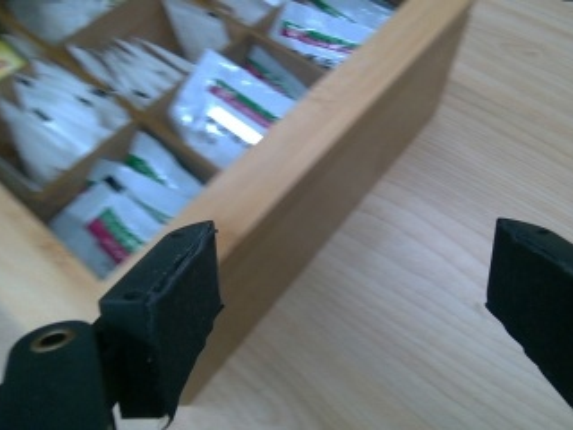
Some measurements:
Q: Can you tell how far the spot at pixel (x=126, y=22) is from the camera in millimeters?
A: Roughly 216 millimetres from the viewpoint.
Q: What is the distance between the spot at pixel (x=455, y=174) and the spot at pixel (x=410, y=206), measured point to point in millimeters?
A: The distance is about 38 millimetres.
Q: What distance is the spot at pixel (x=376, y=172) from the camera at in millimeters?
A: Its depth is about 222 millimetres.
